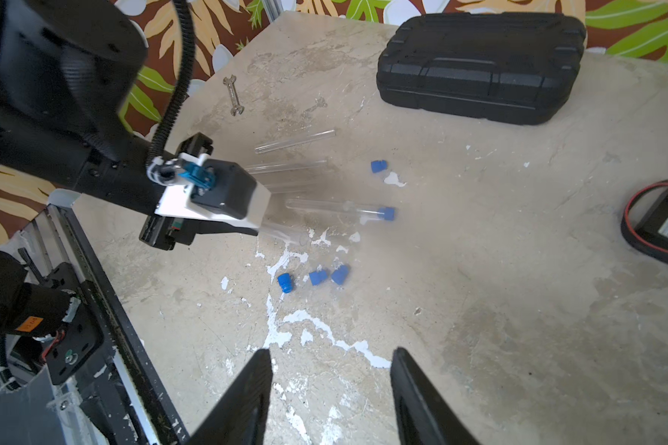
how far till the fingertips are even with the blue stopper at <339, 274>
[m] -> 0.182 m.
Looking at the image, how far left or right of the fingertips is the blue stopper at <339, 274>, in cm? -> Right: 1.0 cm.
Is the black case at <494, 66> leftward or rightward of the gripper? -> Right.
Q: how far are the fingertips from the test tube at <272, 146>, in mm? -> 417 mm.
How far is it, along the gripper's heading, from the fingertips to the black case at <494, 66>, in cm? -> 30.4 cm.
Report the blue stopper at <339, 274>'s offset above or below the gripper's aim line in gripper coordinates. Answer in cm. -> Down: 10.3 cm.
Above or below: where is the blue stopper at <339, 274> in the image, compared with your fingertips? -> Above.
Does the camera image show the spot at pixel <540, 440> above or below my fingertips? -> Below.
